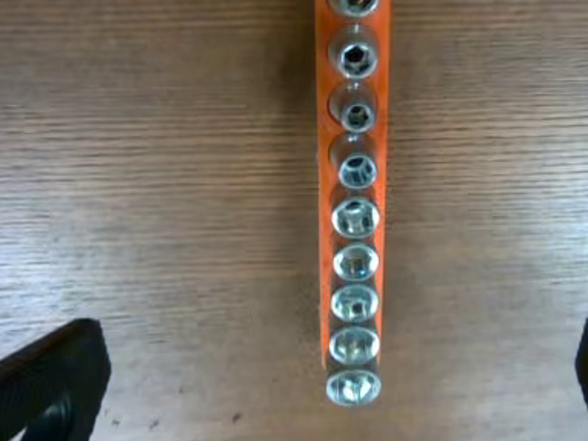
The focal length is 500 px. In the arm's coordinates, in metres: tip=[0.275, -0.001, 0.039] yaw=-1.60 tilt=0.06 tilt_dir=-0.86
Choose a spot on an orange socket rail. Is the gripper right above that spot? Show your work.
Orange socket rail: pixel (356, 181)
Where the gripper would land: (338, 251)
Offset right in the image ≈ 0.004 m
Offset up in the image ≈ 0.019 m
Image right, in the arm's axes = (cos(yaw), sin(yaw)) = (cos(-1.60), sin(-1.60)) = (-0.029, -1.000)
Image up, in the arm's axes = (-sin(yaw), cos(yaw)) = (1.000, -0.029)
Move = offset right * image right + offset up * image up = 0.004 * (-0.029, -1.000) + 0.019 * (1.000, -0.029) = (0.019, -0.005) m
Target = tip + move = (0.275, -0.001) + (0.019, -0.005) = (0.294, -0.006) m
Length of the move = sqrt(0.019^2 + (-0.005)^2) = 0.01965 m
Lined up (within 0.02 m)? 0.01965 < 0.02, so yes
